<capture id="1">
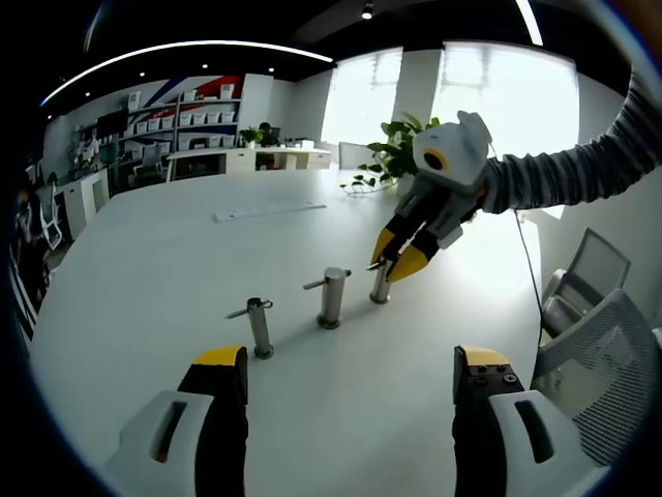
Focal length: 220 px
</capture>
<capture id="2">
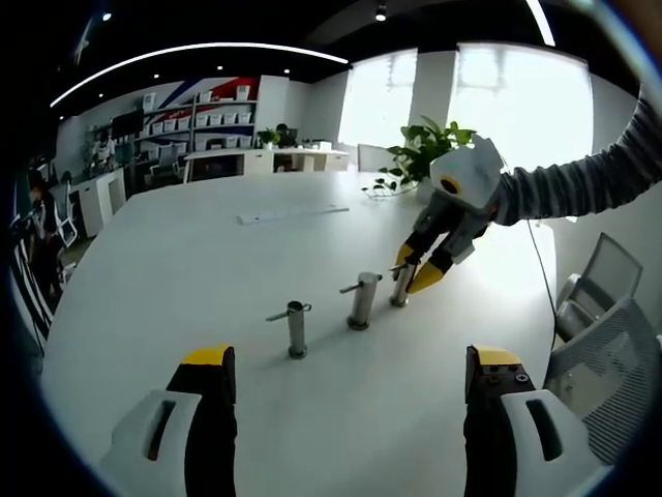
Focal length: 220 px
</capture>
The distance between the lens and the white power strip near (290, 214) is 0.52 m.
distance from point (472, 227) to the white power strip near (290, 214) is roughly 0.42 m
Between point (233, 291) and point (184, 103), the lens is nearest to point (233, 291).
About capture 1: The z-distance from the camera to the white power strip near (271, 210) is 0.51 m.
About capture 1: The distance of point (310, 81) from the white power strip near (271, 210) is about 5.37 m.
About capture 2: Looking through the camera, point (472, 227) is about 0.23 m away.
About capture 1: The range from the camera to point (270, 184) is 0.74 m.
